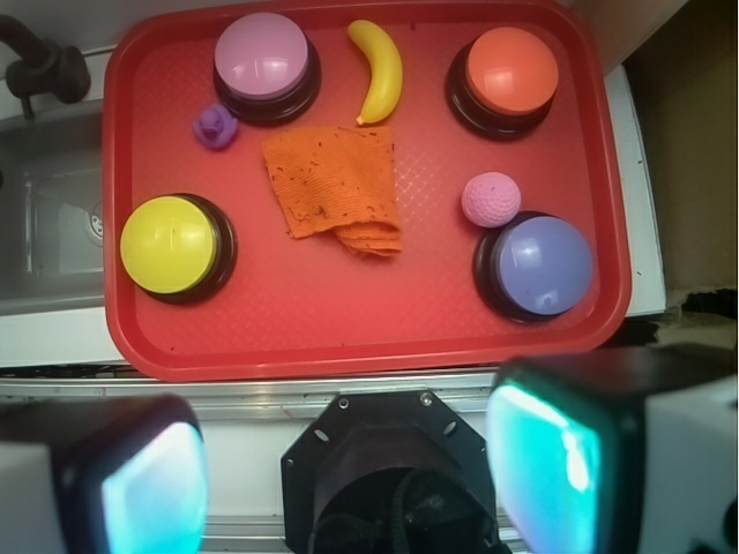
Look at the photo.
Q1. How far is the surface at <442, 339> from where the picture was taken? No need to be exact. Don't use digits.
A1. Thirty centimetres

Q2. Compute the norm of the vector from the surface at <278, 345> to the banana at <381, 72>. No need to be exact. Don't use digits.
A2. Twenty-two centimetres

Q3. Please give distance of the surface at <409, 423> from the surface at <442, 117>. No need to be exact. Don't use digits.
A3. Twenty-four centimetres

